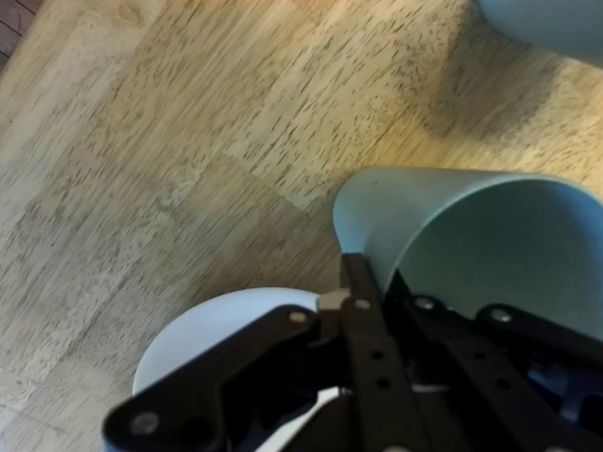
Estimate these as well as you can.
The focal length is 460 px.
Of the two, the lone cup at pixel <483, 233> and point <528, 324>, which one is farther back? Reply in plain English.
The lone cup at pixel <483, 233> lies farther out.
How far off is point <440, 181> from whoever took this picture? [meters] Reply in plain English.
About 0.161 m.
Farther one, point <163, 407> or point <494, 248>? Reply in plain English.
Point <494, 248> is deeper.
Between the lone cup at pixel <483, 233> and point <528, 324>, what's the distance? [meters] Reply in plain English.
approx 0.095 m
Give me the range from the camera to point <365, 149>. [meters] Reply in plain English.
I'd say 0.268 m.
